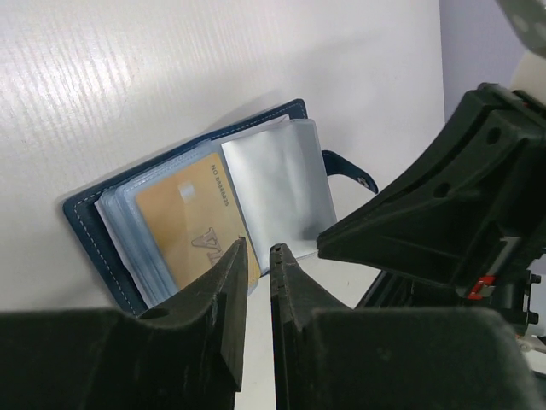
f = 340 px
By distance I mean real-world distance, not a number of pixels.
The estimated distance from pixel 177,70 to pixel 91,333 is 171 millimeters.
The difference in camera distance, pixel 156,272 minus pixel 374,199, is -36 millimeters.
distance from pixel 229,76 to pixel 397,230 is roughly 136 millimeters
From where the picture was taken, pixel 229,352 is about 95 millimeters away.
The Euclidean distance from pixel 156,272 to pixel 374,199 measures 125 millimeters.
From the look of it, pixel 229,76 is 204 millimeters from the camera.
